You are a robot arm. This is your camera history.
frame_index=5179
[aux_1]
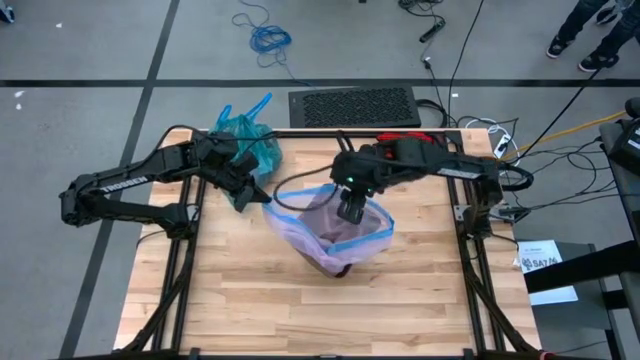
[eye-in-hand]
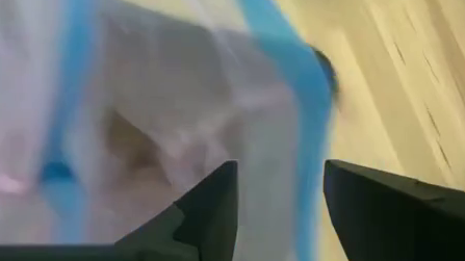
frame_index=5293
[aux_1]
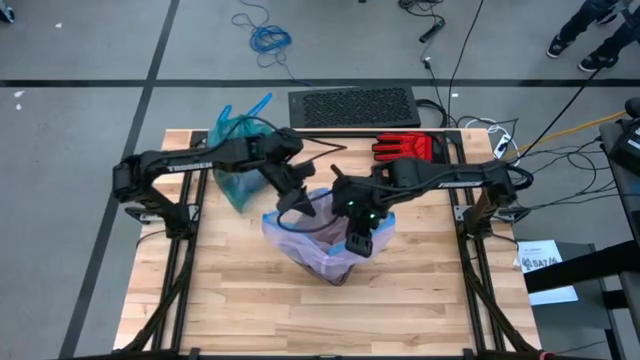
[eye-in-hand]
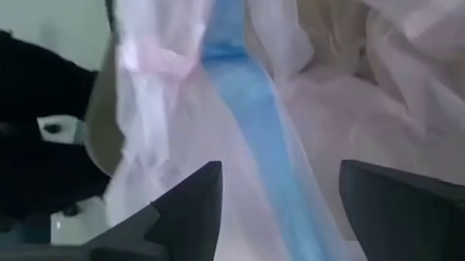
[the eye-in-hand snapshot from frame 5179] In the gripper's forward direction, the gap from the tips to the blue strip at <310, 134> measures 0.28 meters.
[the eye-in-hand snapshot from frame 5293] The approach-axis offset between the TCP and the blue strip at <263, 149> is 0.03 meters.
